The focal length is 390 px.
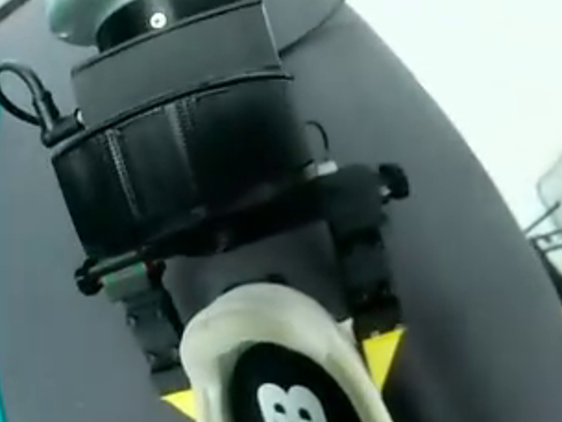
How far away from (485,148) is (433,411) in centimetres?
114.0

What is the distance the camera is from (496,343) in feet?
0.66

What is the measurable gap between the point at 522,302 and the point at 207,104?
215 millimetres

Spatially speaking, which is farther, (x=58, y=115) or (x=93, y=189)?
(x=58, y=115)

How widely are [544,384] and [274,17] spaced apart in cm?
37.2

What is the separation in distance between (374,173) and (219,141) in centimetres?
6.0

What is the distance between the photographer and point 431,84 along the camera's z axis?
127.0cm

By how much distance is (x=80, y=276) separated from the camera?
0.16 meters

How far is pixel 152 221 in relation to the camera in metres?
0.13

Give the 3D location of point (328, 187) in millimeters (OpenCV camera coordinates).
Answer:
(17, -9, 144)

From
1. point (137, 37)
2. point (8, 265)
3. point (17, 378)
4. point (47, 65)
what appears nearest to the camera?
point (137, 37)

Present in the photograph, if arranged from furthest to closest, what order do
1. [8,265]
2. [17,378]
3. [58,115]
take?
1. [8,265]
2. [17,378]
3. [58,115]

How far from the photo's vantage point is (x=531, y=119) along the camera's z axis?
1173 millimetres

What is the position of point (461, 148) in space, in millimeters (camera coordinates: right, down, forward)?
(127, -50, 261)

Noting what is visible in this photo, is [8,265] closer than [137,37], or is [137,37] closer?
[137,37]

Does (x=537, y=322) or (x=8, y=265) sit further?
(x=8, y=265)

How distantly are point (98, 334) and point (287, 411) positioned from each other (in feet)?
0.47

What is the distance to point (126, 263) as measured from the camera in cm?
15.5

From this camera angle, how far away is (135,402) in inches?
8.34

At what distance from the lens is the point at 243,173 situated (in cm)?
12.7

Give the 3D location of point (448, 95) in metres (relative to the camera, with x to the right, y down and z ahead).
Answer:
(0.559, -0.431, 1.241)

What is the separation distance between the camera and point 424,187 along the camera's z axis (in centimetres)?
24.9

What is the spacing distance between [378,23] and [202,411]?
1604mm
